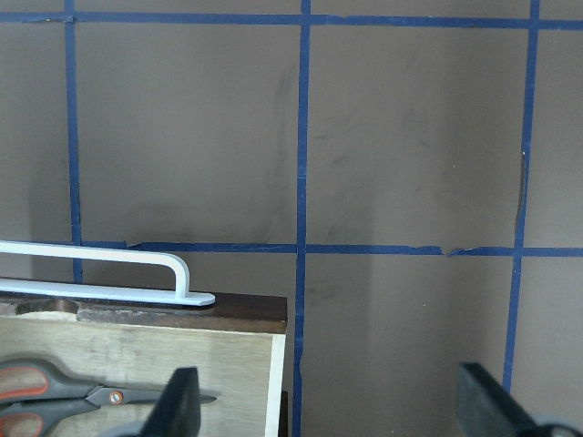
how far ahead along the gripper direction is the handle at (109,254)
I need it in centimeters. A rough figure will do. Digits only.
15
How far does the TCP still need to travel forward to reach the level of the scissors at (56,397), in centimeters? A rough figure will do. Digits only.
17
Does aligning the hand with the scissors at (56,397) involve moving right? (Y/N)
N.
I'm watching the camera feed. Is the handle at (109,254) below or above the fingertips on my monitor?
Above.
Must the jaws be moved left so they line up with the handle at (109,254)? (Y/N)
Y.
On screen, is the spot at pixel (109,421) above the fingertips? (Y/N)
N.
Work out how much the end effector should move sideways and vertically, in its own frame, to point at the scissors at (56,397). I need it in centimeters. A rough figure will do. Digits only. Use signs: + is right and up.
[-20, -10]
